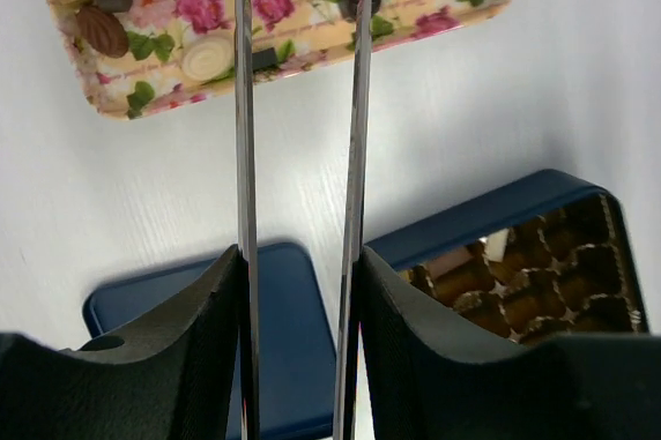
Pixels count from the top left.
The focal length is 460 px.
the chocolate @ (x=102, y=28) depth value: 28.5 cm
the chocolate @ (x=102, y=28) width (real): 2.4 cm
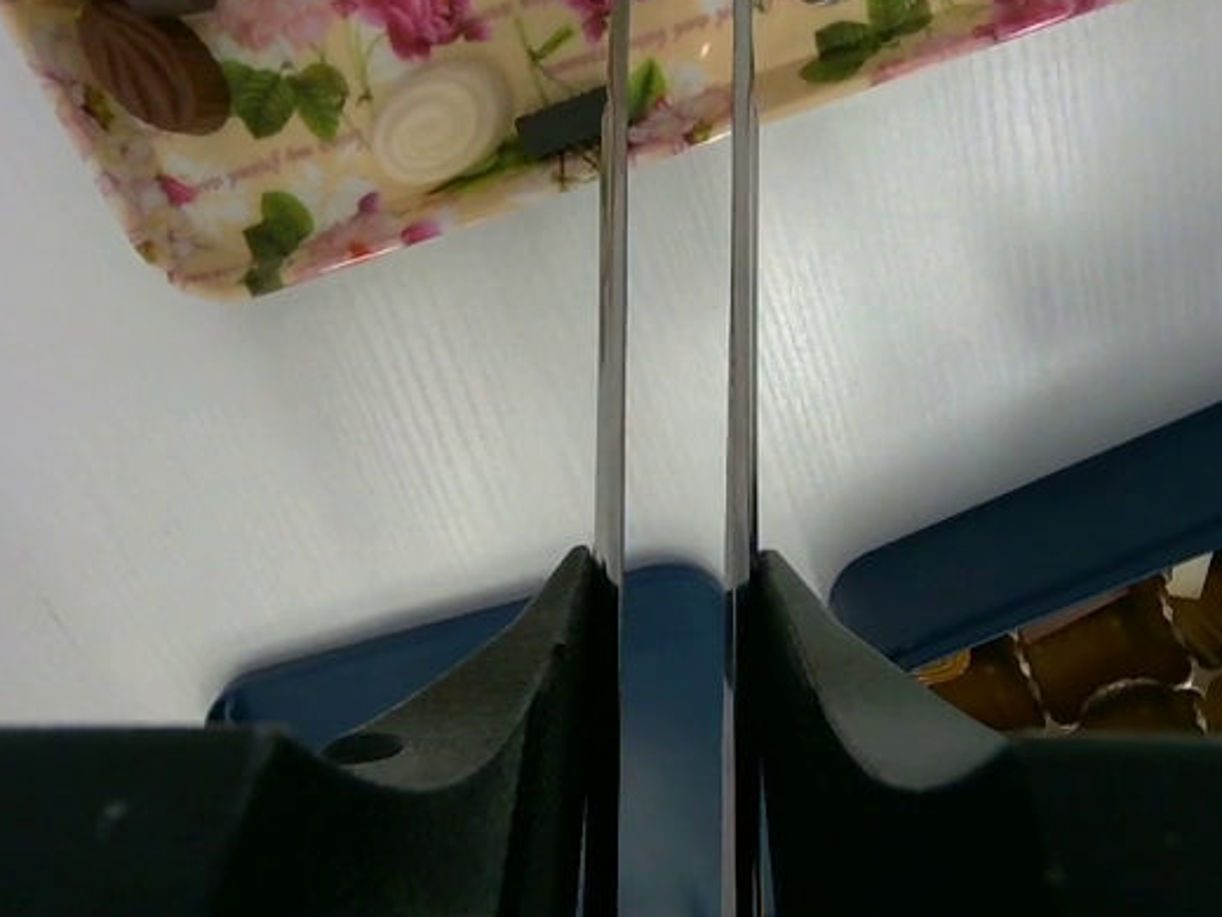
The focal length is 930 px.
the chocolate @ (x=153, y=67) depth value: 21.7 cm
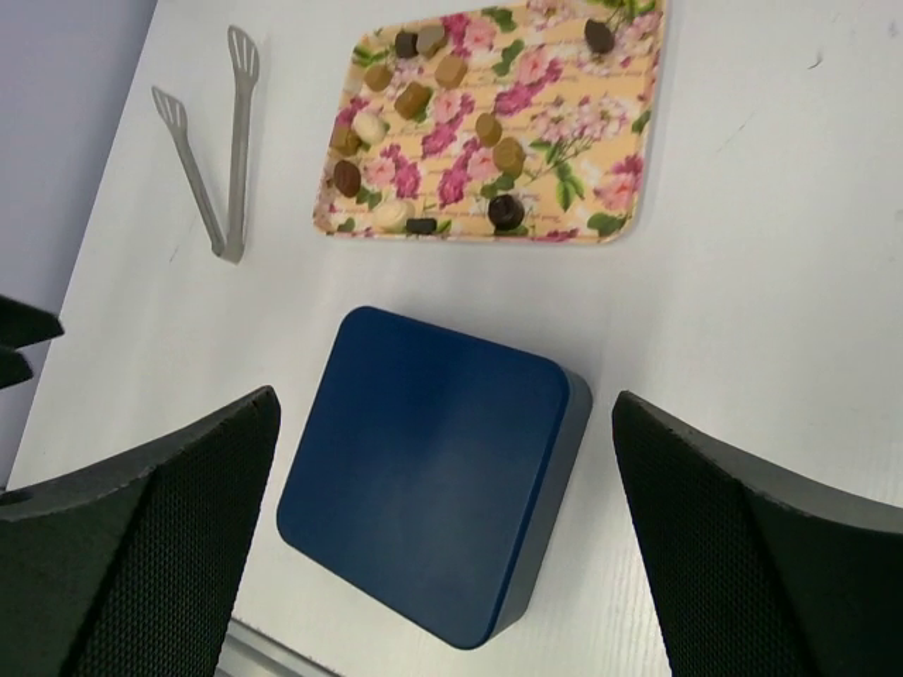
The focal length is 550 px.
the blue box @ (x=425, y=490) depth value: 35.2 cm
